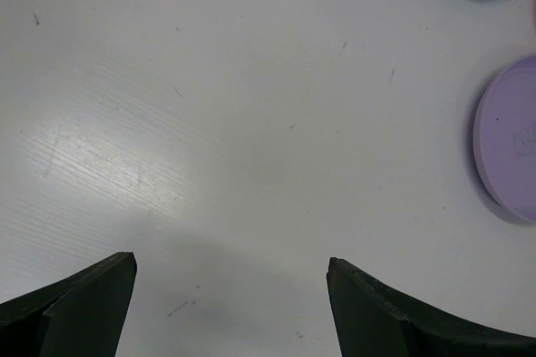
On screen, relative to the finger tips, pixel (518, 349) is lower.
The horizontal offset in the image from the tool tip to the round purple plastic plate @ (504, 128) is 32 cm to the right.
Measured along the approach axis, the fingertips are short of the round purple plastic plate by 28 cm.
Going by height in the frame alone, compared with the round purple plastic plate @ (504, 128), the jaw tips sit lower.
